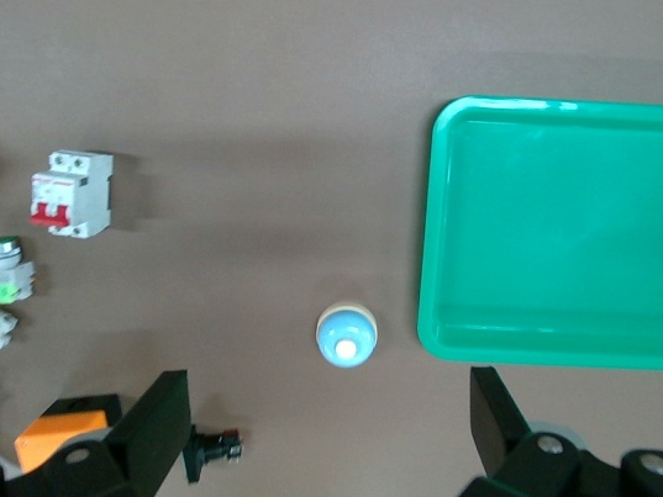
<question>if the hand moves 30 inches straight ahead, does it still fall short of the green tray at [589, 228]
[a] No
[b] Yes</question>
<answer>a</answer>
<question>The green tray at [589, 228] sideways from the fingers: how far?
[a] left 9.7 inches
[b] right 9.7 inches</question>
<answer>b</answer>
